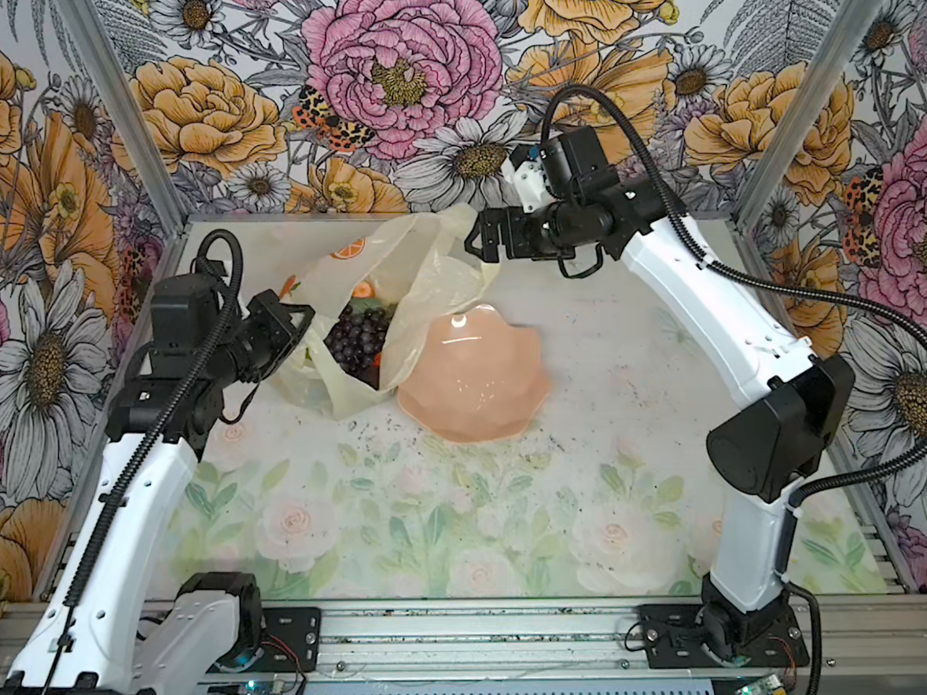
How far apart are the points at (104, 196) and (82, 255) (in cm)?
12.3
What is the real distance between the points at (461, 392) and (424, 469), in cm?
14.1
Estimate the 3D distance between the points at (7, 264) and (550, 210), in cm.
71.2
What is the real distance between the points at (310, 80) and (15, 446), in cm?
70.9
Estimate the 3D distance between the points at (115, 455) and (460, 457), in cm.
53.5
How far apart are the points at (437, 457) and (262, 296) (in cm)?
40.7
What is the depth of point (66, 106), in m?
0.921
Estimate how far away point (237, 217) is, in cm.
129.2
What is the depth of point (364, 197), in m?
1.256
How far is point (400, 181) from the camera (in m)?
1.224
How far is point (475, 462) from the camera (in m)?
0.905
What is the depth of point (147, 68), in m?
1.028
